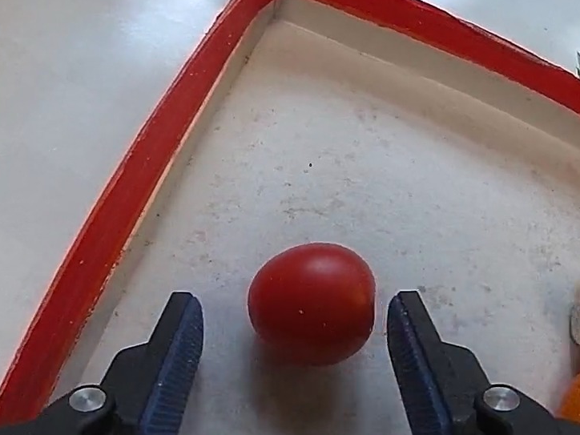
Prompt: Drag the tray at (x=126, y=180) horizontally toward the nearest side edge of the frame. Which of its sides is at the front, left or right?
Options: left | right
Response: left

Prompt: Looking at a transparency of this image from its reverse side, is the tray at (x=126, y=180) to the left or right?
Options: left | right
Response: right

